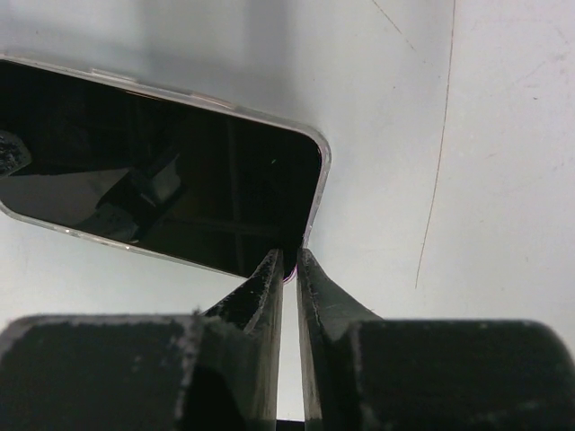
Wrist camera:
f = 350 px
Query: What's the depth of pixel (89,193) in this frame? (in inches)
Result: 6.4 inches
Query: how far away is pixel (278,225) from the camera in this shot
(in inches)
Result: 6.1 inches
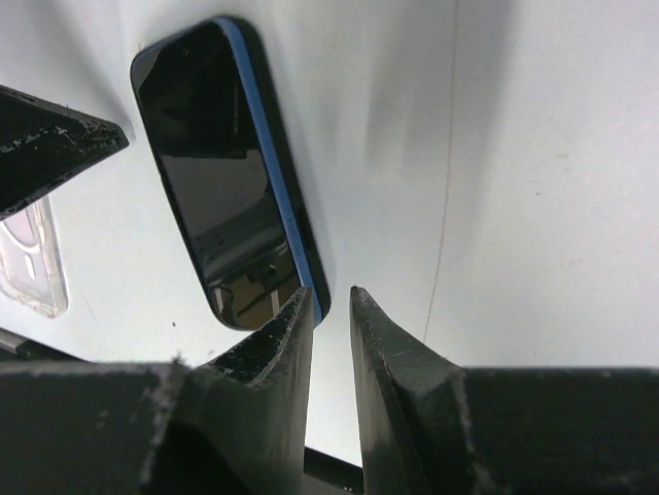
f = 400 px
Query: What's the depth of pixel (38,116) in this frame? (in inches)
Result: 7.3 inches
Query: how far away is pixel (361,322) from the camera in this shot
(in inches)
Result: 4.1 inches
